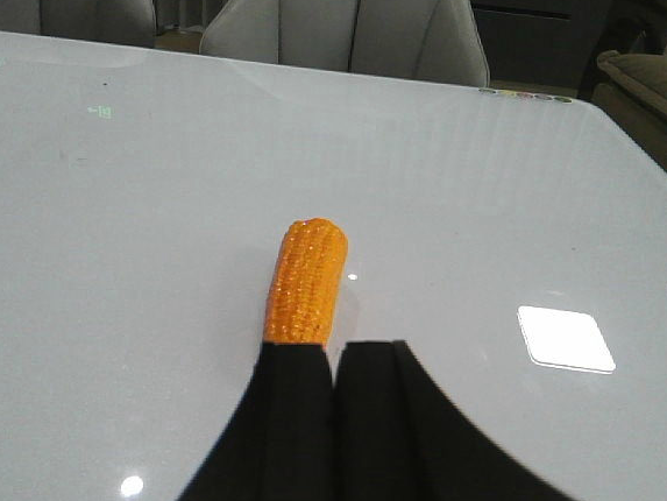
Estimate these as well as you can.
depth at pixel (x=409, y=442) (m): 0.086
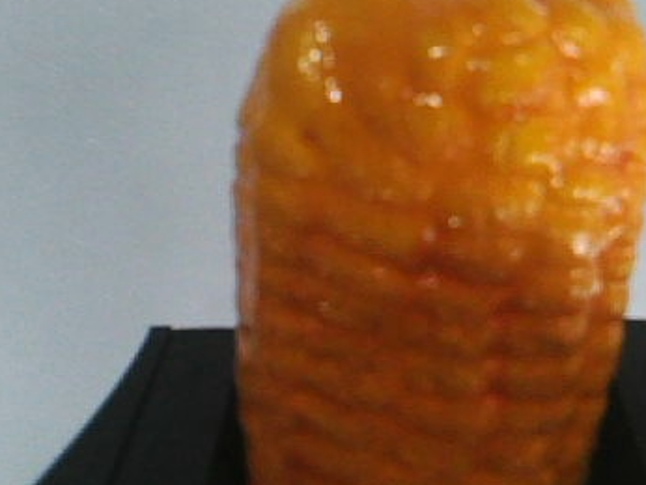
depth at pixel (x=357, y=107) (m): 0.080
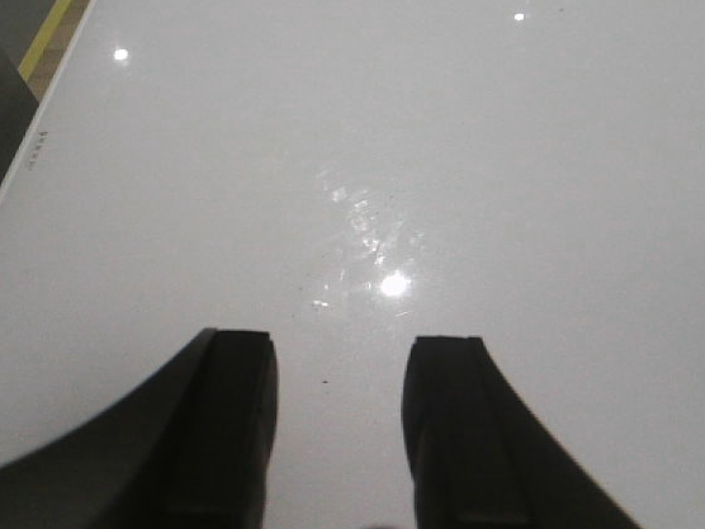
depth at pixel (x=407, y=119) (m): 0.502
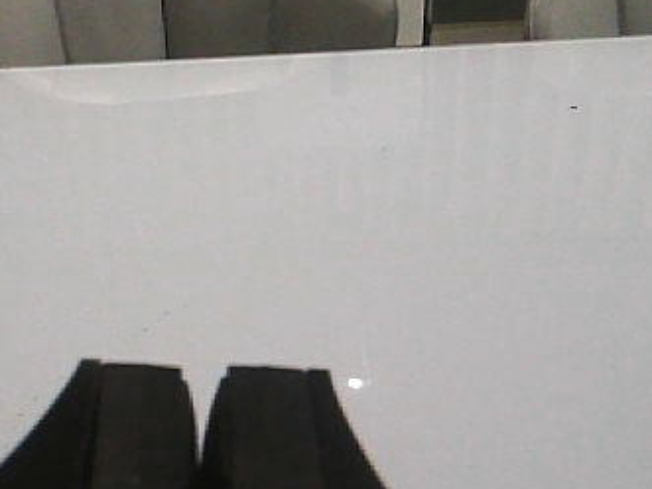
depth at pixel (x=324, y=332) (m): 0.468
